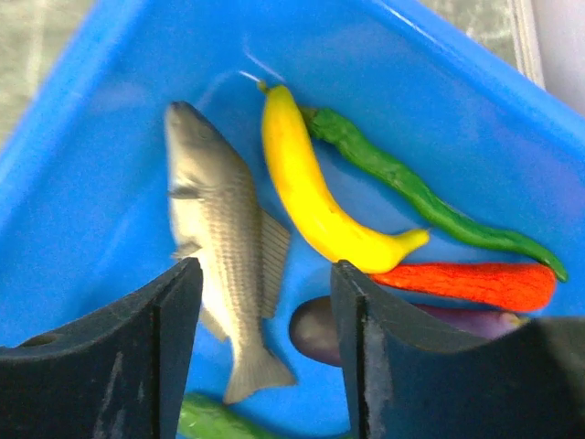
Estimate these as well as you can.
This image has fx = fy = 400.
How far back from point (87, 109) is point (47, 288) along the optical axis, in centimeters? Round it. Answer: 5
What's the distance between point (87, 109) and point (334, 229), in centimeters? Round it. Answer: 16
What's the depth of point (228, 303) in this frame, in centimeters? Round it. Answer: 27
